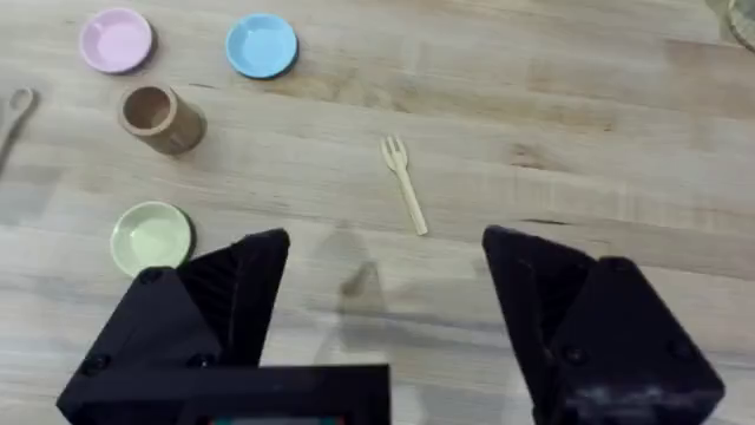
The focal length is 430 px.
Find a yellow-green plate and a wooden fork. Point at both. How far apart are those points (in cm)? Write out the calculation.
Yellow-green plate: at (150, 236), depth ≈ 44.4 cm
Wooden fork: at (402, 183), depth ≈ 46.2 cm
Difference in the image plane ≈ 26.6 cm
Depth difference = 46.2 − 44.4 = 1.8 cm
Total distance = √(difference in the image plane² + depth difference²) = √(26.6² + 1.8²) = 26.7 cm
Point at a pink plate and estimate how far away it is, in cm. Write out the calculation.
Pixel: (116, 38)
Opposite edges: (79, 41), (155, 41)
Span in pixels = 155 − 79 = 76 px
True span ≈ 8.3 cm
Depth = focal length × true span / span in pixels = 430 × 8.3 / 76 = 47.0 cm
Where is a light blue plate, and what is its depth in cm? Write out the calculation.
Pixel: (261, 44)
Opposite edges: (225, 46), (297, 46)
Span in pixels = 297 − 225 = 72 px
True span ≈ 8.0 cm
Depth = focal length × true span / span in pixels = 430 × 8.0 / 72 = 47.8 cm
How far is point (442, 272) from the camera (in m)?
0.449
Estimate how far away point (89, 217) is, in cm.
44.9
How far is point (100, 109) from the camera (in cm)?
47.4
